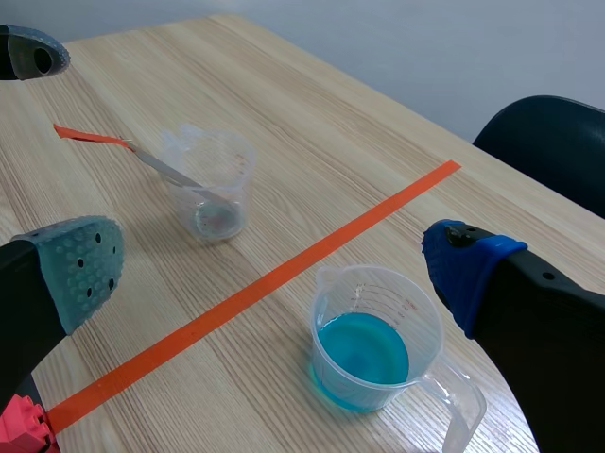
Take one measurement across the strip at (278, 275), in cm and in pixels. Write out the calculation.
Real size: about 52.6 cm
Edges: (51, 423), (455, 162)
Size in the image = sqrt((455 - 51)^2 + (423 - 162)^2) = 481 px
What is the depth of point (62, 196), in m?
0.43
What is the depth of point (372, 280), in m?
0.29
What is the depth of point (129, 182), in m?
0.45
